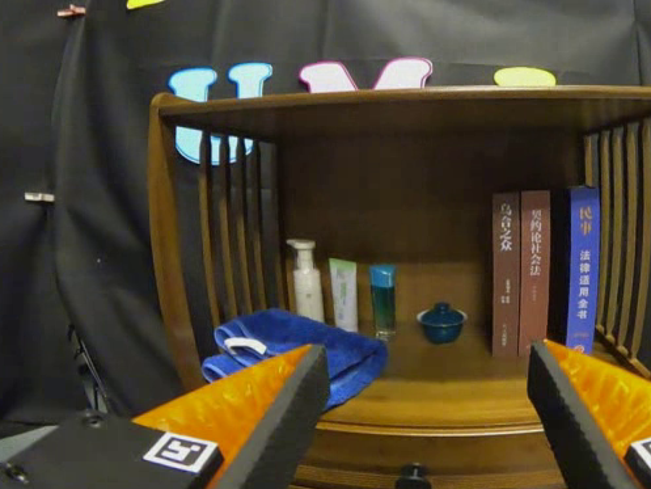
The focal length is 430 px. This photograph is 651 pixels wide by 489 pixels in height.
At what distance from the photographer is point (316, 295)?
0.69 m

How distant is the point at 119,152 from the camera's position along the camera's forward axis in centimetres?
120.8

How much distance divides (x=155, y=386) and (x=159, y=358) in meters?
0.14

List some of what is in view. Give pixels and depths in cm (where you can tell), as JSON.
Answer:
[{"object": "dark round knob", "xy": [410, 479], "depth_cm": 38.8}, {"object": "white pump bottle", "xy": [305, 283], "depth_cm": 68.0}, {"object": "small blue lidded pot", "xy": [440, 324], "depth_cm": 60.9}, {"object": "countertop", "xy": [435, 400], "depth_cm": 47.0}, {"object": "teal bottle", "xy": [384, 299], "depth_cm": 65.9}, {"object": "blue folded towel", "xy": [283, 348]}]

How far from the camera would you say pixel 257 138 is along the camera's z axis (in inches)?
26.19

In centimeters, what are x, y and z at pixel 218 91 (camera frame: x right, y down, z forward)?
(-32.7, -47.8, 112.9)

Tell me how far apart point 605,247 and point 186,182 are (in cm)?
104.1

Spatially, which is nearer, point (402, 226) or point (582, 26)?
point (402, 226)

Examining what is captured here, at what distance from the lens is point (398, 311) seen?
75.3 centimetres

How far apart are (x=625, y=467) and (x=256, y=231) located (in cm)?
65.0

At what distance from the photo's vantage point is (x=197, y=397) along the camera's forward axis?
4.47 inches

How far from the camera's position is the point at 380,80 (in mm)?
1007

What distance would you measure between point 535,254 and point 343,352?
0.28 m

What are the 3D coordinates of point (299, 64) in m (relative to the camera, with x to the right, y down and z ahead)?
(-0.091, -0.543, 1.064)

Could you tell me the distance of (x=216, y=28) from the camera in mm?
1099

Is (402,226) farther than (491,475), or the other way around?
(402,226)

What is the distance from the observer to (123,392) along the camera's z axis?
1366 mm

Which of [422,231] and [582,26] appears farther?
[582,26]
